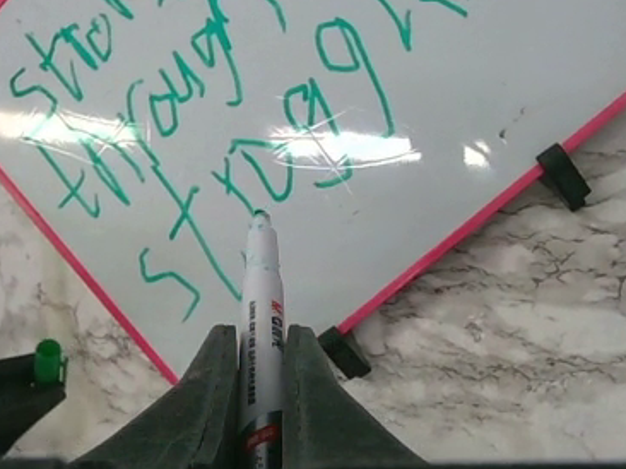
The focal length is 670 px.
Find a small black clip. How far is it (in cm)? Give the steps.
Pixel: (560, 178)
Opposite edges: (544, 151), (581, 206)
Size in the image = √((581 - 544)² + (206 - 151)²) = 66 px
Real size ≈ 3.5 cm
Distance from the camera = focal length · real size / size in the image = 670 · 3.5 / 66 = 35.5 cm
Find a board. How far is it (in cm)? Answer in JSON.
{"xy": [339, 35], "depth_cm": 35.5}
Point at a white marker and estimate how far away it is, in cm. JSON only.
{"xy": [264, 295], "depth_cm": 15.2}
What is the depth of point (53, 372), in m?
0.29
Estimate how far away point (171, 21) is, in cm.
37.2
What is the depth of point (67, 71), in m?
0.39
